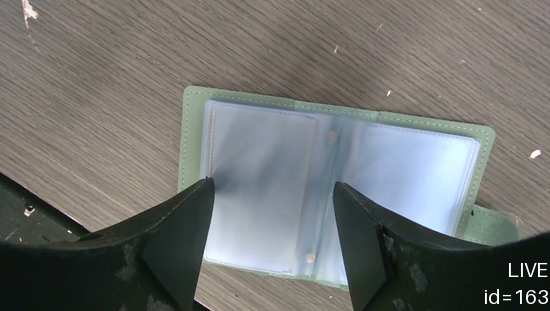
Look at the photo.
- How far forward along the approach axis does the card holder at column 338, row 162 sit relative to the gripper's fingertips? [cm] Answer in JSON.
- {"answer_cm": 1.0}
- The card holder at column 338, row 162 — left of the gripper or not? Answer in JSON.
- {"answer": false}
